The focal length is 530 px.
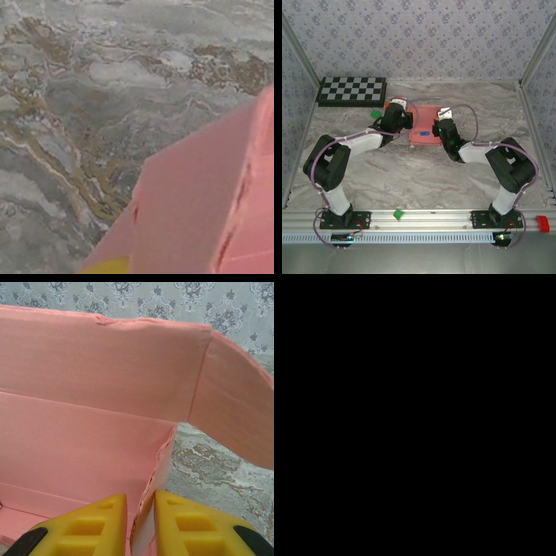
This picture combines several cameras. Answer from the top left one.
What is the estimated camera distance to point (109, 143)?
0.242m

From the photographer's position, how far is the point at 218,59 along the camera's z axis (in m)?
0.282

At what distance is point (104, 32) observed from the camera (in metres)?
0.269

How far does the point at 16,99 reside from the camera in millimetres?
238

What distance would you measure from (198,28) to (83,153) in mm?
103

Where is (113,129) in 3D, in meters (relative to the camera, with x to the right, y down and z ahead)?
(-0.011, -0.004, 0.246)

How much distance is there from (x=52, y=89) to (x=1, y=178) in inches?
1.97

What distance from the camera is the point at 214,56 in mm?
282

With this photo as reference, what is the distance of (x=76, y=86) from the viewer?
0.821 feet

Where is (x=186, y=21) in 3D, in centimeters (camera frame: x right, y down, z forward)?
(2.7, -6.4, 28.8)

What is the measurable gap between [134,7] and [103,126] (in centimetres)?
7.6

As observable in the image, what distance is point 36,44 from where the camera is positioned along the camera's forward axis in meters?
0.254

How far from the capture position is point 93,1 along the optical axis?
10.81 inches

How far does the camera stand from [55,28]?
0.261 m

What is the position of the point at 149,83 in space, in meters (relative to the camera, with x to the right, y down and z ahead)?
(0.006, -0.027, 0.262)
